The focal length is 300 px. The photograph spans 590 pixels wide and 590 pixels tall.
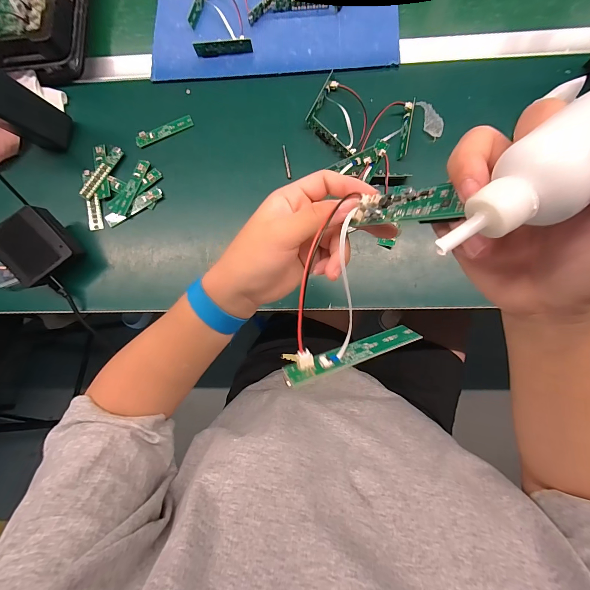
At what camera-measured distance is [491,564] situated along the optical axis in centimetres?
20.1

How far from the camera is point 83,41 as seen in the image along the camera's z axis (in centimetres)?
44.0

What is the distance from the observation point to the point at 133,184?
40.0 cm

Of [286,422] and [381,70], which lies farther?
[381,70]

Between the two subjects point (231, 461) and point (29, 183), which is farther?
point (29, 183)

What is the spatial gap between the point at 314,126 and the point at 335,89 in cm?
6.5

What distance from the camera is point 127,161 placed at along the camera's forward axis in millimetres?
412

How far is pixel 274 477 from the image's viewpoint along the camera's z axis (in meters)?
0.230

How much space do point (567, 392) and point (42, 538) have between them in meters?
0.336

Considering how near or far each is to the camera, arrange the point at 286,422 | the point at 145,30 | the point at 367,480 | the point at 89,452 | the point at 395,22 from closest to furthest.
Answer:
1. the point at 89,452
2. the point at 367,480
3. the point at 286,422
4. the point at 395,22
5. the point at 145,30

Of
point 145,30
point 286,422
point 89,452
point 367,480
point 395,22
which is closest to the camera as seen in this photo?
point 89,452

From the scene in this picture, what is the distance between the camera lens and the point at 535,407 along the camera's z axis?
0.216m

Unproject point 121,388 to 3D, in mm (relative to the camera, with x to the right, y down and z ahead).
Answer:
(-154, 82, 266)

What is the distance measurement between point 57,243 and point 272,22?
0.433 meters

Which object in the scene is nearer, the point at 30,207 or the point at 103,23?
the point at 30,207

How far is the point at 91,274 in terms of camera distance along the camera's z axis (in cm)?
40.6

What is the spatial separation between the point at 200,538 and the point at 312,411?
0.536 ft

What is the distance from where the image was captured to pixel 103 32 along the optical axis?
0.475 metres

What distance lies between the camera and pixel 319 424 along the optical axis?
1.037ft

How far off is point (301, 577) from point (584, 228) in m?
0.245

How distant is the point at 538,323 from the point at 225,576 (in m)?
0.236

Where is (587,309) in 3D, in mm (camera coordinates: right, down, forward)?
(146, 7, 149)

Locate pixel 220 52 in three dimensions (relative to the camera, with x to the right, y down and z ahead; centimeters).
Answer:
(-10.8, -35.4, 41.3)
